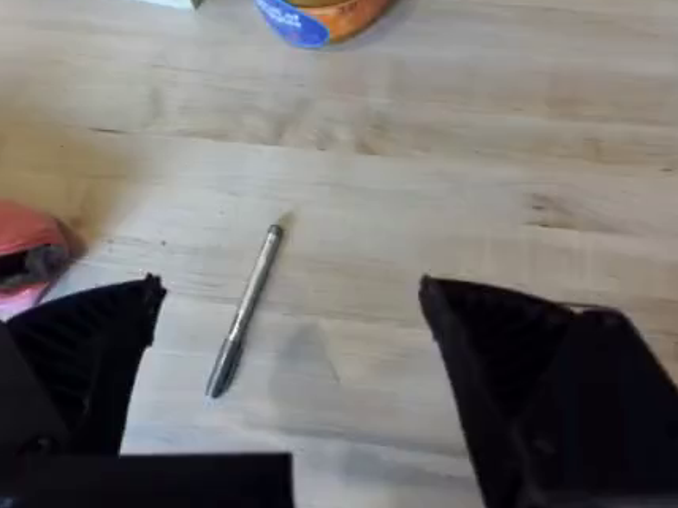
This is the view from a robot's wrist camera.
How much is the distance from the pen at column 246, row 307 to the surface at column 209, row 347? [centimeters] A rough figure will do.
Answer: Approximately 4 centimeters.
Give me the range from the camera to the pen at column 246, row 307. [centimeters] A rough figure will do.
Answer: Approximately 45 centimeters.
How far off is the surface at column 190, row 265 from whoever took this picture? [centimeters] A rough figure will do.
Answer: Approximately 46 centimeters.
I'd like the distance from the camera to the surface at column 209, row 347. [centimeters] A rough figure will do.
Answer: Approximately 45 centimeters.
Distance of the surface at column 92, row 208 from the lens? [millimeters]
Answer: Approximately 472 millimeters.
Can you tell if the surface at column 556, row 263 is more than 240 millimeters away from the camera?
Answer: Yes.
